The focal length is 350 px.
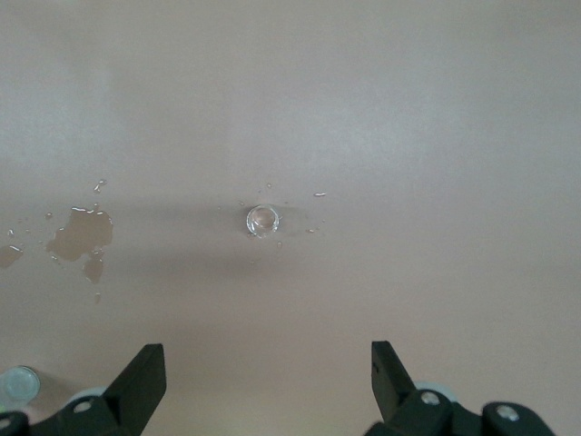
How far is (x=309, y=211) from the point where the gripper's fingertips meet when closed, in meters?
0.471

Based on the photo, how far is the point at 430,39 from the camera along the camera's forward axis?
58.4 cm

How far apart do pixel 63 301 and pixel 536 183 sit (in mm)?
889

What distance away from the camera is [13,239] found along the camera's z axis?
24.77 inches

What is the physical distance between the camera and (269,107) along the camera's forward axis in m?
0.599

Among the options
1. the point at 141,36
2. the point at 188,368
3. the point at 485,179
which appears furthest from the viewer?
the point at 188,368

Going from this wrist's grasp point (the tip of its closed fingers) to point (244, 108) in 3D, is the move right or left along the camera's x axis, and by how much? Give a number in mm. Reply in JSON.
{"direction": "left", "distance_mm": 71}

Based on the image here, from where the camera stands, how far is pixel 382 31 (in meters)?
0.582

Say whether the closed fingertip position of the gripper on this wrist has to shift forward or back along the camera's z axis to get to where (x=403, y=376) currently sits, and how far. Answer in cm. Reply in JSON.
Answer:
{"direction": "back", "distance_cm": 4.6}

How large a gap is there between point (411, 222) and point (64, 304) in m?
0.656

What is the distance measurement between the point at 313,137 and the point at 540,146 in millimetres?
400

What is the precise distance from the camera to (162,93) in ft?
1.945

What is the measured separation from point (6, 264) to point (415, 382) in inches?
31.37

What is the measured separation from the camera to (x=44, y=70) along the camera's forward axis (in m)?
0.586

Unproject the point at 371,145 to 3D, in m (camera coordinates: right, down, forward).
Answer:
(0.138, -0.128, 0.611)

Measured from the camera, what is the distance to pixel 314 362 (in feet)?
2.199

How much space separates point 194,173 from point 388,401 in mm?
545

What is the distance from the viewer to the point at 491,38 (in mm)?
584

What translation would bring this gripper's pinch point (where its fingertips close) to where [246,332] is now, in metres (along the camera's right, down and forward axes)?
(-0.076, 0.154, 0.496)

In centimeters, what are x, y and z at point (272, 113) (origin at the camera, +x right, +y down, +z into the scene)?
(-3.4, -18.0, 60.1)

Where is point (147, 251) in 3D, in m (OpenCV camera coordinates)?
(-0.262, 0.057, 0.634)

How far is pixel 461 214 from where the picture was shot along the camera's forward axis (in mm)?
629

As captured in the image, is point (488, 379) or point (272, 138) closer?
point (272, 138)

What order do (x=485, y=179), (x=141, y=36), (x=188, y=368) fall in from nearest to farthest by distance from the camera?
(x=141, y=36) < (x=485, y=179) < (x=188, y=368)

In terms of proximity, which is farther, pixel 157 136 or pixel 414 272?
pixel 414 272

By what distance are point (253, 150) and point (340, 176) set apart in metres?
0.159

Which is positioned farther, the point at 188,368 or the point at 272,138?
the point at 188,368
